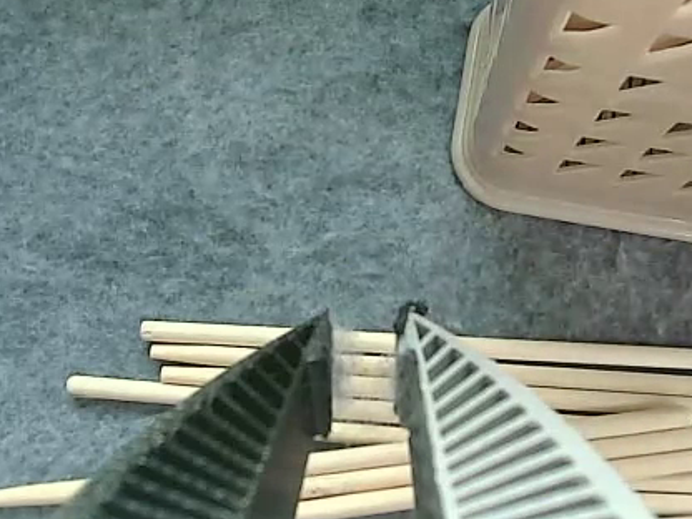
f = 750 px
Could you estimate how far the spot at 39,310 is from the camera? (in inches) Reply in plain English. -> The estimated depth of the spot at 39,310 from the camera is 8.5 in.
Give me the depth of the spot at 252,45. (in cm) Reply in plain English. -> The estimated depth of the spot at 252,45 from the camera is 24.0 cm.
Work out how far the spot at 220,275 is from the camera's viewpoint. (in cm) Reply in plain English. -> The spot at 220,275 lies at roughly 22.0 cm from the camera.
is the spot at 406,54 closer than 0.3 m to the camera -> yep
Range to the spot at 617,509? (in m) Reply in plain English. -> The spot at 617,509 has a depth from the camera of 0.082 m.
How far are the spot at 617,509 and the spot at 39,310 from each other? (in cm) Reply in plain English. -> The spot at 617,509 and the spot at 39,310 are 17.9 cm apart.
